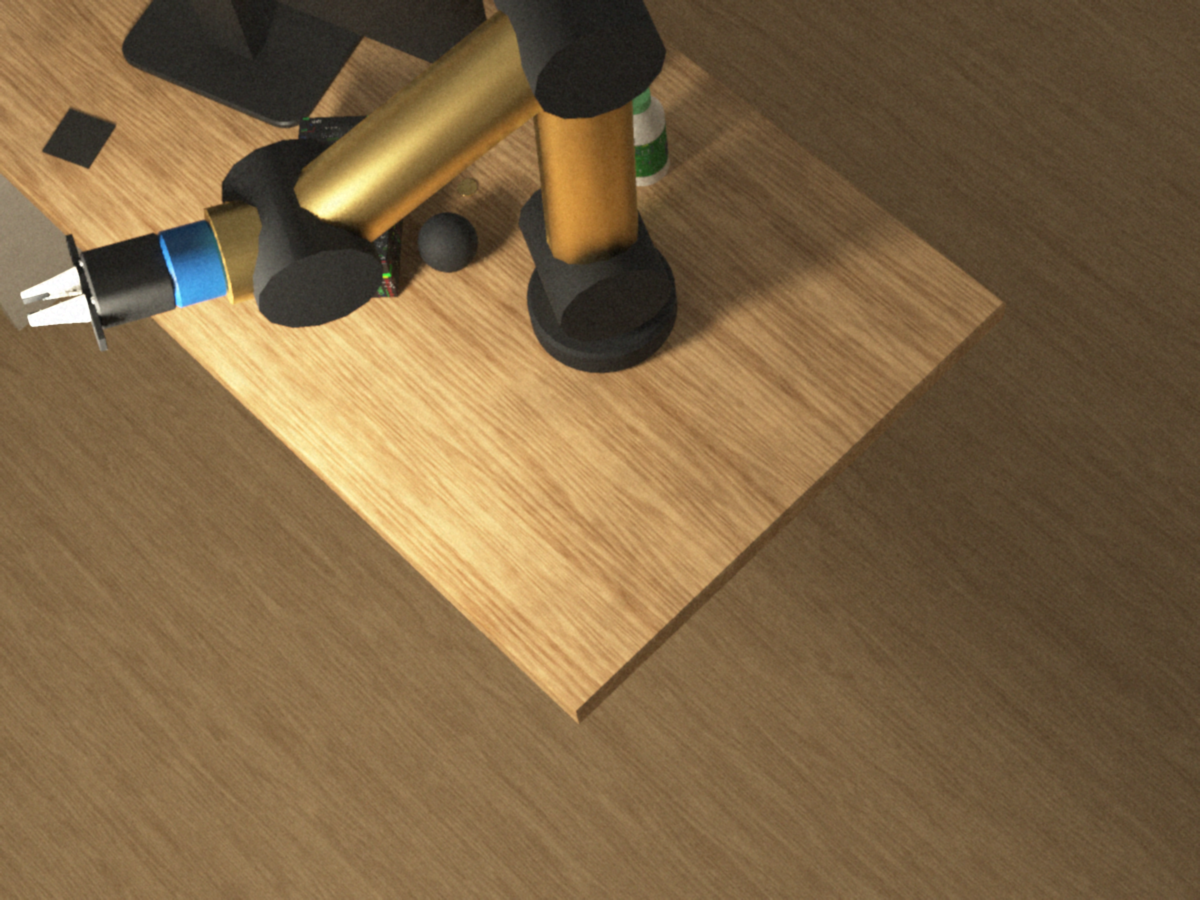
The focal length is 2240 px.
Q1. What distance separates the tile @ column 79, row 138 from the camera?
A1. 2.23 m

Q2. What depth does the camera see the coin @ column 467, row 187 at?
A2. 2.16 m

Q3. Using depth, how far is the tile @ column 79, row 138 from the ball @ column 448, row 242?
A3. 0.42 m

